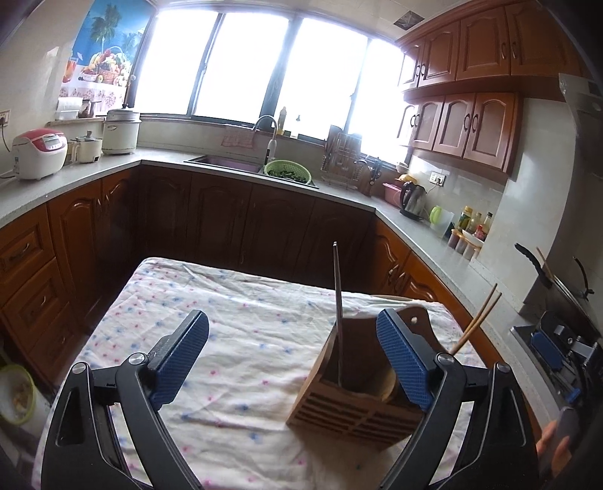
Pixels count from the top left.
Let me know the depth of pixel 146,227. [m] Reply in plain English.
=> I'd estimate 1.29 meters.
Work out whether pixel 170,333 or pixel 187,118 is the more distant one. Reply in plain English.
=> pixel 187,118
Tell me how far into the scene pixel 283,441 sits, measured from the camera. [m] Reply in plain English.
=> I'd estimate 0.20 meters.
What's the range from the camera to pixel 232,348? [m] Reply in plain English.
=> 0.31 meters or so.
